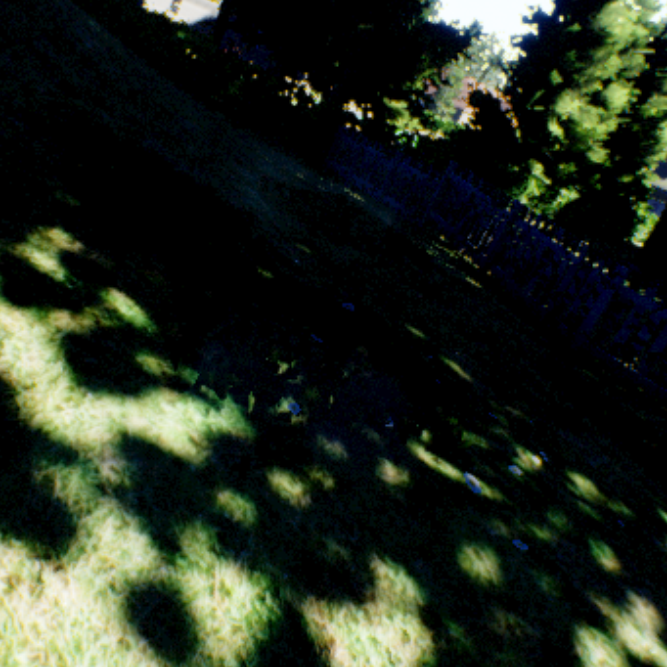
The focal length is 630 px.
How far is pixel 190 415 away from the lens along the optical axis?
2.26 m

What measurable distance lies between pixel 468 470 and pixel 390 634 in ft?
4.13

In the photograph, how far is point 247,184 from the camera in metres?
5.70

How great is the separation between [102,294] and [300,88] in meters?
19.7

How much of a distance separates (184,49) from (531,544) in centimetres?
2468

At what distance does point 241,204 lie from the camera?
4.96 meters

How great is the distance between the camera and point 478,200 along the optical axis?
10746mm

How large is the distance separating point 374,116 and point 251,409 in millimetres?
28295

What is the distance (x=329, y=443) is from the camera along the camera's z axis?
2637 mm

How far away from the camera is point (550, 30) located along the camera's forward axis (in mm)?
29681

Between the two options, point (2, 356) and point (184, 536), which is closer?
point (184, 536)

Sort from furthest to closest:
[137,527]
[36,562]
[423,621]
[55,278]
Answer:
[55,278], [423,621], [137,527], [36,562]

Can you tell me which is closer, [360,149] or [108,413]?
[108,413]

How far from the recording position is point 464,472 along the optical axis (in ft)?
10.0

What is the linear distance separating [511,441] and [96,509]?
2655mm

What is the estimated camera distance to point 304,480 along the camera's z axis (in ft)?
7.72

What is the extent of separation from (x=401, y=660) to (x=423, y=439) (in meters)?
1.32

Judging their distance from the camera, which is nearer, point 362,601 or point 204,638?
point 204,638

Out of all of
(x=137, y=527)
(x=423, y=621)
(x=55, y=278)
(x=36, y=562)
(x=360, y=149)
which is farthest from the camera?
(x=360, y=149)

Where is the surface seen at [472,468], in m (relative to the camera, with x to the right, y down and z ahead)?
(0.67, 0.64, 3.13)

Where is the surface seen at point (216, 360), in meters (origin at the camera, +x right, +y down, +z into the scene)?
(-0.49, 0.11, 2.62)

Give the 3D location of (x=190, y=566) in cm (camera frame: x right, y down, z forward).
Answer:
(-39, 62, 172)

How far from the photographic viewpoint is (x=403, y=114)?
2782cm
